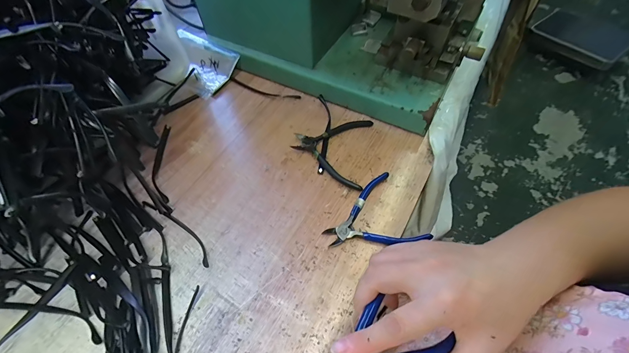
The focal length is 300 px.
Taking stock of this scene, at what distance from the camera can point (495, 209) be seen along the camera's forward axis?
117.3 centimetres

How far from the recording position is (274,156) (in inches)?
17.10

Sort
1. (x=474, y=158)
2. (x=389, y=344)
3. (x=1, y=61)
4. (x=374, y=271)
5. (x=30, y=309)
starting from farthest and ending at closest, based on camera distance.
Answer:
(x=474, y=158)
(x=30, y=309)
(x=1, y=61)
(x=374, y=271)
(x=389, y=344)

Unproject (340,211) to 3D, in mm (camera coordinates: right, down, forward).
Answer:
(34, 45, 381)

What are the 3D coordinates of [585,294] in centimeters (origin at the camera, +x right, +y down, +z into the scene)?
(19.5, 8.5, 21.2)

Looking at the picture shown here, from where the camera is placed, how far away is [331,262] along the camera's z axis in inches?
13.55

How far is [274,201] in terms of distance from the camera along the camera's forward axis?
15.40 inches

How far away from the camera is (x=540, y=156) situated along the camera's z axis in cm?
133.5

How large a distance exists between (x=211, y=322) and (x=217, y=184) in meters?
0.17

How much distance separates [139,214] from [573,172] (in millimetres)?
1622

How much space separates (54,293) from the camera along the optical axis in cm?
33.1

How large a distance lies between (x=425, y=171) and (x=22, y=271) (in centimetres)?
50.3

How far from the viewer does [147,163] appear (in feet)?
1.41

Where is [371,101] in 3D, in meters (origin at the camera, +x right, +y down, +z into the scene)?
(0.084, -0.112, 0.438)

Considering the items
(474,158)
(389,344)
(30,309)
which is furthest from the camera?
(474,158)

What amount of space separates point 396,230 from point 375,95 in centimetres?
20.0

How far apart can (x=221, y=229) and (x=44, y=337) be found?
20.6 cm

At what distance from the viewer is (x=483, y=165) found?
1308mm

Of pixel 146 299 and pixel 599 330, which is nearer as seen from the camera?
pixel 599 330

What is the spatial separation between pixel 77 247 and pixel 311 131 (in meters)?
0.34

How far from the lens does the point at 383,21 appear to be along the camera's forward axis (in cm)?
50.1

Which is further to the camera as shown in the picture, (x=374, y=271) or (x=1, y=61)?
(x=1, y=61)

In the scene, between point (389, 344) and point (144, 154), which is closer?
point (389, 344)
